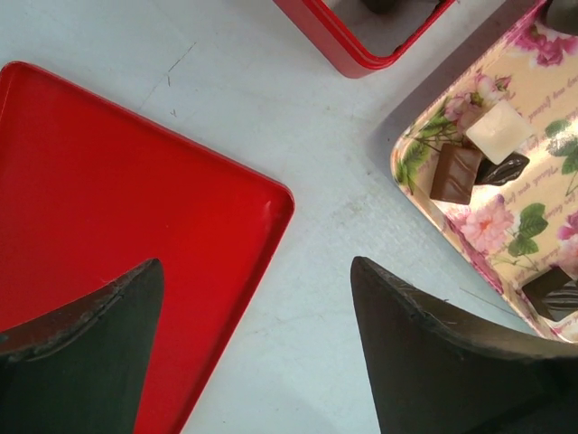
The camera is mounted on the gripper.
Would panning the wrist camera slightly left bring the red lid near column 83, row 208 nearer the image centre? Yes.
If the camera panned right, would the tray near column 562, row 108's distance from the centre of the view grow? No.
